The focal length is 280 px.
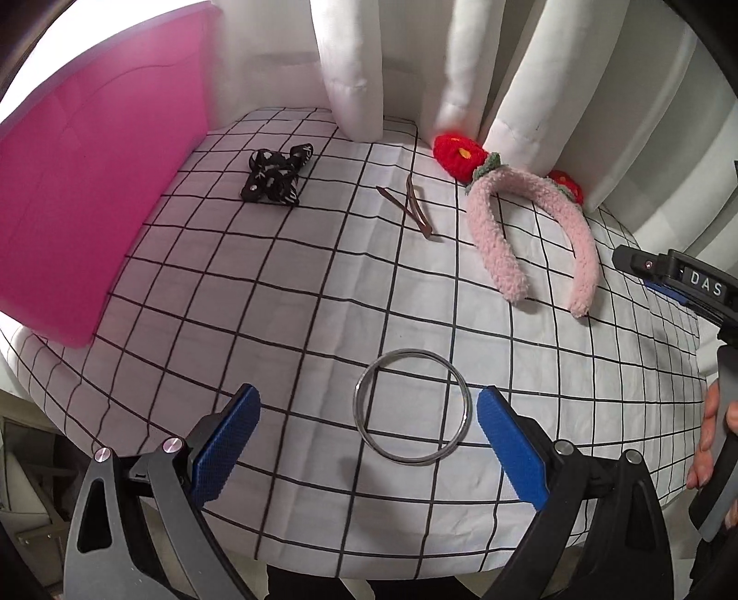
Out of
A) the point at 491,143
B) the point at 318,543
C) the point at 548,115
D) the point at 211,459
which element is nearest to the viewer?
the point at 211,459

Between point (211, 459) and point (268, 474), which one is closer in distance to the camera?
point (211, 459)

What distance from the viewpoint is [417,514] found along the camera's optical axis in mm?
132

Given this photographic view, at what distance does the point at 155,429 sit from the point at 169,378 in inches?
1.45

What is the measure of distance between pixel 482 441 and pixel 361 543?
97 millimetres

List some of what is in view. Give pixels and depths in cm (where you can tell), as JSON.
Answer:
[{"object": "black hair tie", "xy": [277, 180]}, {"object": "pink tub", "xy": [92, 185]}, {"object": "checked cloth", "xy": [277, 296], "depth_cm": 18.4}, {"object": "silver bangle", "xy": [412, 406]}]

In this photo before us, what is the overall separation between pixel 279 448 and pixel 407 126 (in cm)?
36.1

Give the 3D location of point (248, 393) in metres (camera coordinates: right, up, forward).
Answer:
(-0.046, -0.032, 0.097)

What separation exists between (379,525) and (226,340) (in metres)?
0.148

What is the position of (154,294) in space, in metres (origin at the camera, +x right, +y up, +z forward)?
(-0.169, 0.011, 0.175)

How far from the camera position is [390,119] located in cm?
30.8

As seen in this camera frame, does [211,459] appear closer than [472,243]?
Yes

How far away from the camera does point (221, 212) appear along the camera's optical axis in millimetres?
214

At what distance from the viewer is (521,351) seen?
18.6 cm

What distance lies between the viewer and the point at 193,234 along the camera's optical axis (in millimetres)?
202

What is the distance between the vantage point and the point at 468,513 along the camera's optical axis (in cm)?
13.4

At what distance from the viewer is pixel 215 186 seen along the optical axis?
0.751 ft

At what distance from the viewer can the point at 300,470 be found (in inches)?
5.45
